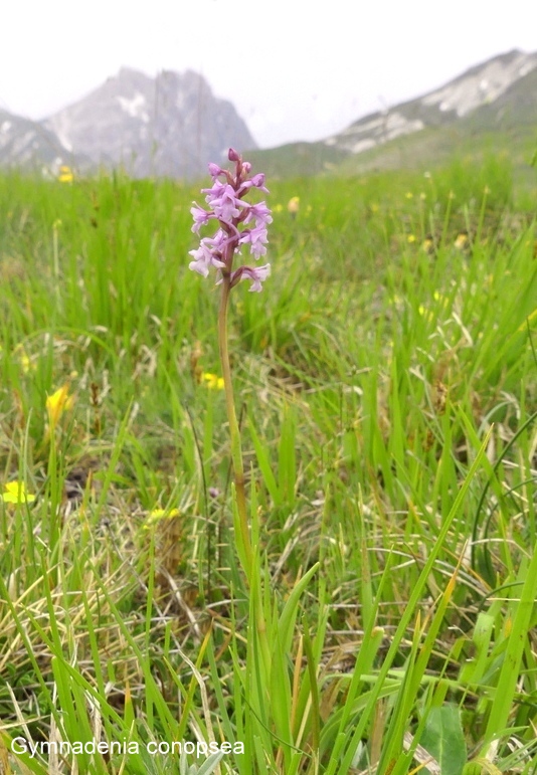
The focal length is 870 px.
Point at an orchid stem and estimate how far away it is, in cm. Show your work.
Location: (233, 428)
Edge pixels: (224, 274), (248, 579)
Span in the image = √((248 − 224)² + (579 − 274)²) = 306 px
Physical span ≈ 15.0 cm
Distance = focal length × physical span / span in the image = 870 × 15.0 / 306 = 42.6 cm
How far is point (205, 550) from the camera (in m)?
0.627
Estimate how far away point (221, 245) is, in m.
0.427
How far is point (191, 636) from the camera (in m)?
0.561
